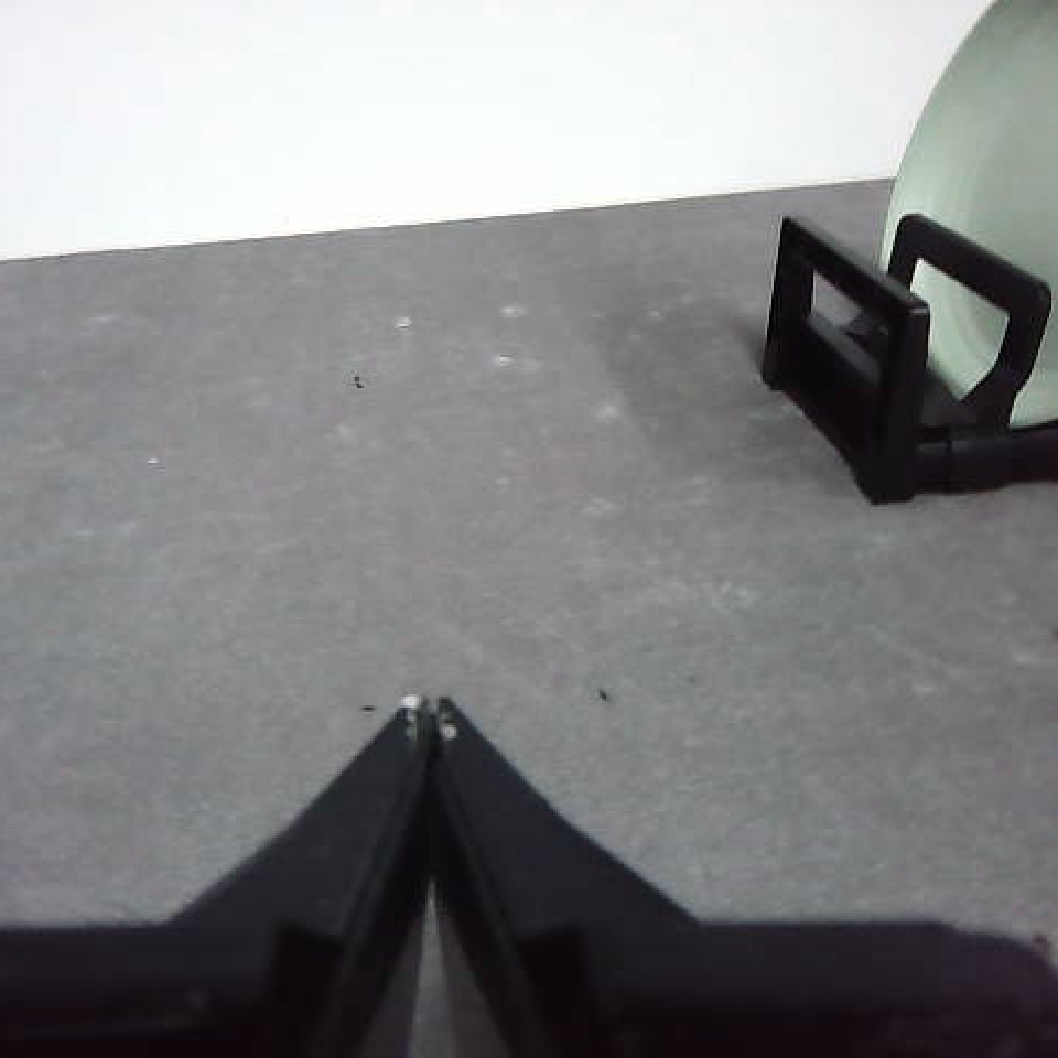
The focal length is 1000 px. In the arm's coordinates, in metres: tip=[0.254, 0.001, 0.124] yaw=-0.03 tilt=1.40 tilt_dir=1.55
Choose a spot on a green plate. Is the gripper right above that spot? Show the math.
Green plate: at (1032, 210)
Where the gripper would land: below the picture
Gap right in the picture ≈ 0.257 m
Gap up in the picture ≈ 0.340 m
Picture right, in the arm's axes = (cos(yaw), sin(yaw)) = (cos(-0.03), sin(-0.03)) = (1.000, -0.030)
Picture up, in the arm's axes = (-sin(yaw), cos(yaw)) = (0.030, 1.000)
Move = gap right × picture right + gap up × picture up = 0.257 × (1.000, -0.030) + 0.340 × (0.030, 1.000) = (0.267, 0.332) m
New position = tip + move = (0.254, 0.001) + (0.267, 0.332) = (0.521, 0.333) m
Length of the move = √(0.267² + 0.332²) = 0.426 m
Lined up (within 0.02 m)? 0.426 ≥ 0.02, so no
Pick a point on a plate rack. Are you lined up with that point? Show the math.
Plate rack: at (876, 384)
Where the gripper would land: below the picture
Gap right in the picture ≈ 0.169 m
Gap up in the picture ≈ 0.263 m
Picture right, in the arm's axes = (cos(yaw), sin(yaw)) = (cos(-0.03), sin(-0.03)) = (1.000, -0.030)
Picture up, in the arm's axes = (-sin(yaw), cos(yaw)) = (0.030, 1.000)
Move = gap right × picture right + gap up × picture up = 0.169 × (1.000, -0.030) + 0.263 × (0.030, 1.000) = (0.177, 0.258) m
New position = tip + move = (0.254, 0.001) + (0.177, 0.258) = (0.431, 0.259) m
Length of the move = √(0.177² + 0.258²) = 0.313 m
Lined up (within 0.02 m)? 0.313 ≥ 0.02, so no
